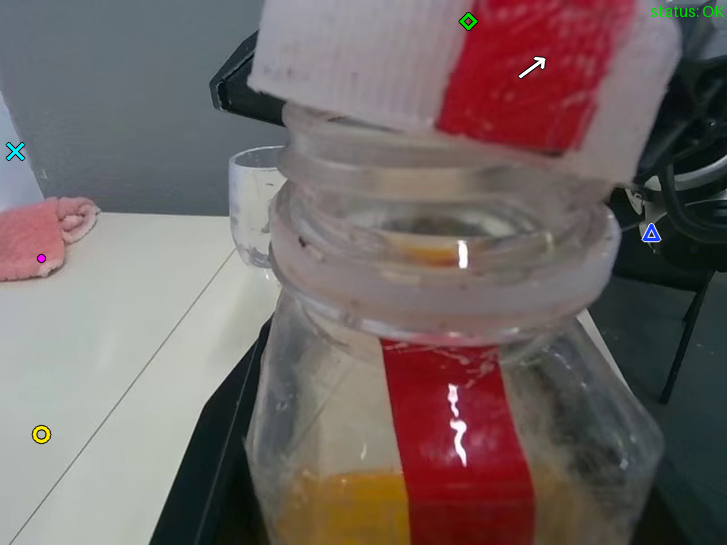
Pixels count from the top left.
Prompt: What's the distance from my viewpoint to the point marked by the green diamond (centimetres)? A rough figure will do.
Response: 8 centimetres.

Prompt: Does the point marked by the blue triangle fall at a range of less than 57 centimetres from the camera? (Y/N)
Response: Y.

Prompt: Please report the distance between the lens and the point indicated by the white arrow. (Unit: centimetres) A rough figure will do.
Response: 8 centimetres.

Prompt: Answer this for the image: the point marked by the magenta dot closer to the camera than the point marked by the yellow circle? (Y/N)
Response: N.

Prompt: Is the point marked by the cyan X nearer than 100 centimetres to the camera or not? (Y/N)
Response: Y.

